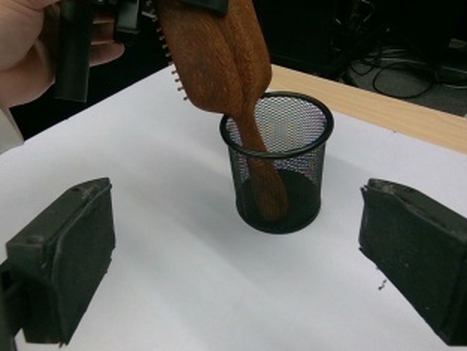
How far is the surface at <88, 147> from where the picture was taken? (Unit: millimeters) It's roughly 439 mm from the lens.
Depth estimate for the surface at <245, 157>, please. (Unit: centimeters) Approximately 25.0 cm.
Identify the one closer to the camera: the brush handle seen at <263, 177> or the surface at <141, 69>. The brush handle seen at <263, 177> is nearer the lens.
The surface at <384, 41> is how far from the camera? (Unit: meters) It's roughly 1.891 m from the lens.
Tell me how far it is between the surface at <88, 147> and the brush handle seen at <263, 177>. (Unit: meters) Straight line: 0.293 m.
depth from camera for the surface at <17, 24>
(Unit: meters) Depth: 0.189 m.
